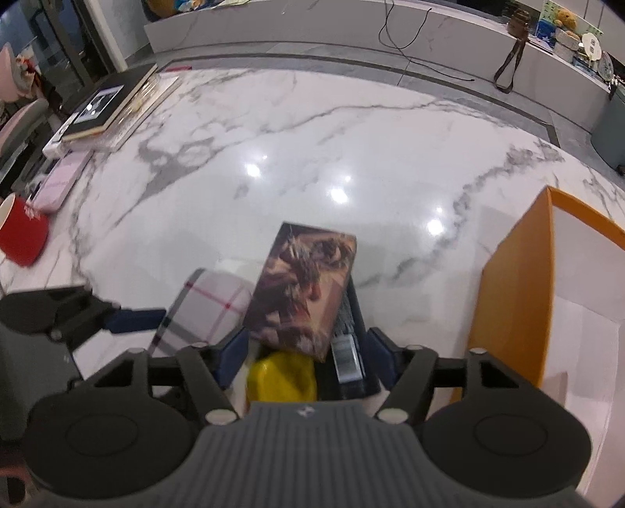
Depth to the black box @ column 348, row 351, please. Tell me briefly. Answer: It's about 187 millimeters away.
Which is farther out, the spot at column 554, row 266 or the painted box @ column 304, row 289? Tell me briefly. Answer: My answer is the painted box @ column 304, row 289.
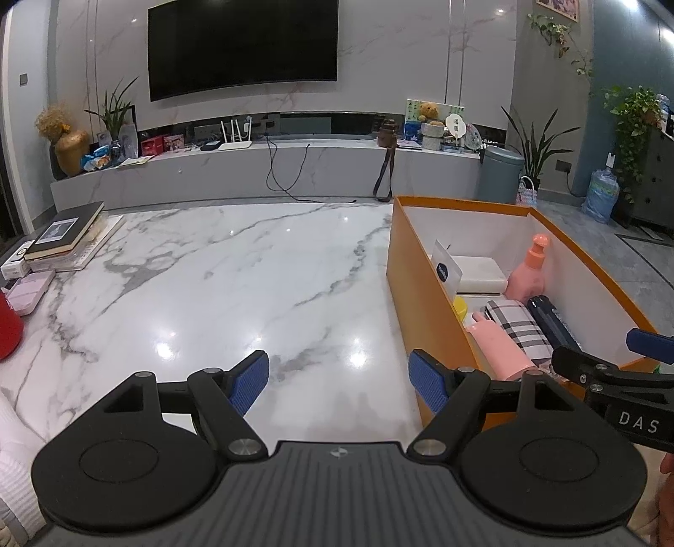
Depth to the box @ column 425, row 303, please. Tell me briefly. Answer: It's about 261 millimeters away.
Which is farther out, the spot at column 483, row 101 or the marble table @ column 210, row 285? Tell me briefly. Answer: My answer is the spot at column 483, row 101.
